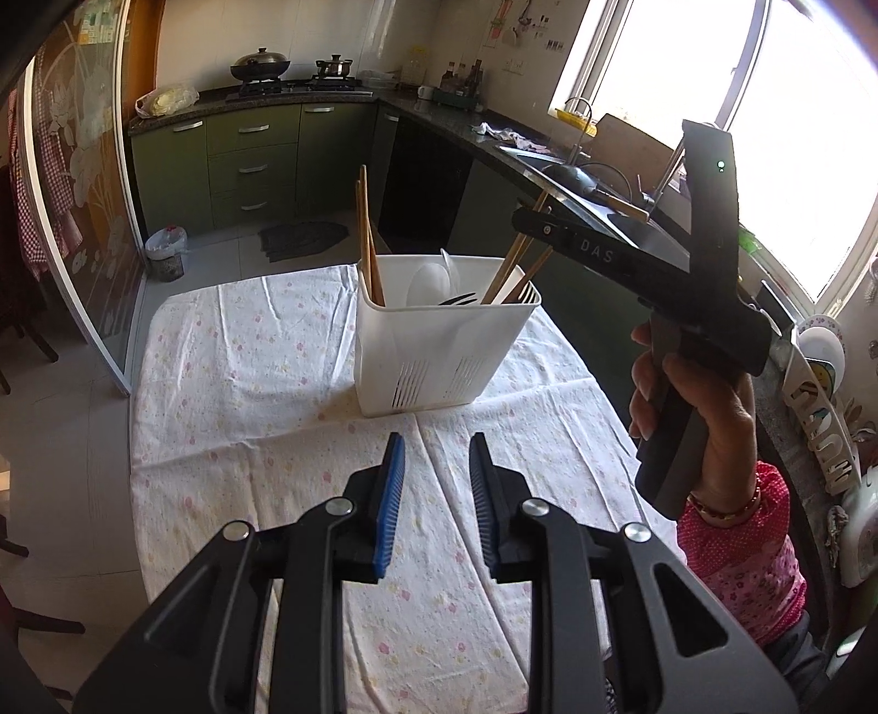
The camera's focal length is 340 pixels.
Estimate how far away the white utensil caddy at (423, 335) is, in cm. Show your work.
Physical size ≈ 13.8 cm
Opposite edges: (355, 334), (516, 338)
Size in pixels = √((516 - 355)² + (338 - 334)²) = 161 px
Distance from the camera = focal length · physical size / size in pixels = 340 · 13.8 / 161 = 29.1 cm
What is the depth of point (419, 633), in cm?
21.9
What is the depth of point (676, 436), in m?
0.148
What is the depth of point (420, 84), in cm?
165.8
